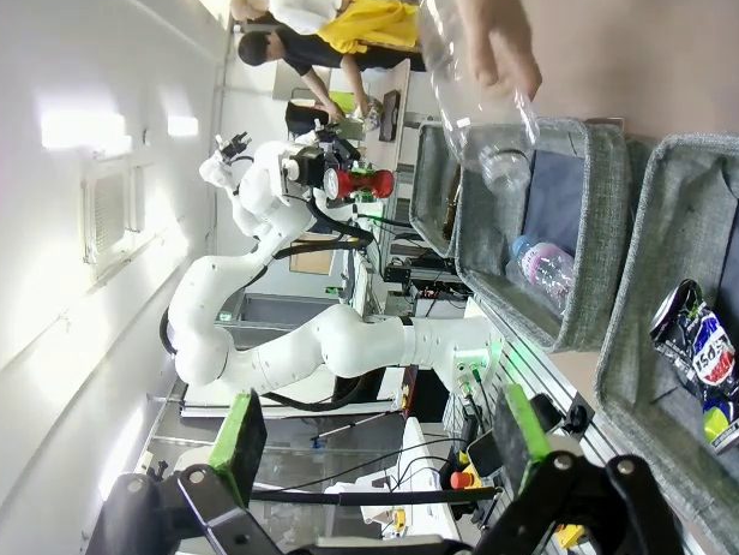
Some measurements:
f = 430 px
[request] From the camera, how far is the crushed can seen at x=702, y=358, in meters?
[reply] 0.239 m
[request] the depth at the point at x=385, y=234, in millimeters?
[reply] 2300 mm
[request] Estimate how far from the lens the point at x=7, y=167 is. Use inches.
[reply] 60.0 in
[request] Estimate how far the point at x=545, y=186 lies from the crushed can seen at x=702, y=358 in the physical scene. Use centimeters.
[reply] 36.3 cm
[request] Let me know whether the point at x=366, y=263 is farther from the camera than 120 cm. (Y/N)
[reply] Y
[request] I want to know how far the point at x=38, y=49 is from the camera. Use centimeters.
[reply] 157.4 cm
